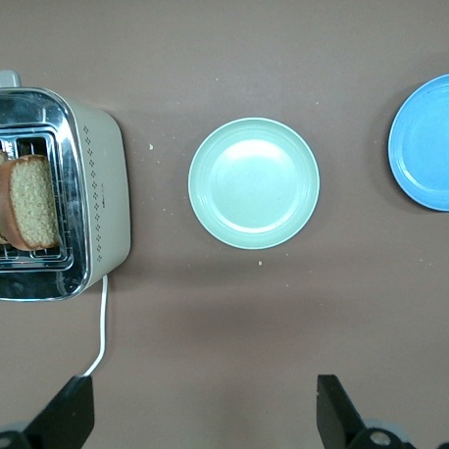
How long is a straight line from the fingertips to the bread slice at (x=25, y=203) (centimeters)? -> About 34.2 cm from the bread slice at (x=25, y=203).
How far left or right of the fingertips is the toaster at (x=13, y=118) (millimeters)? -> Maybe 233 mm to the left.
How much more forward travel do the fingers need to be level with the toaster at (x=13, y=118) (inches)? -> Around 10.7 in to go.
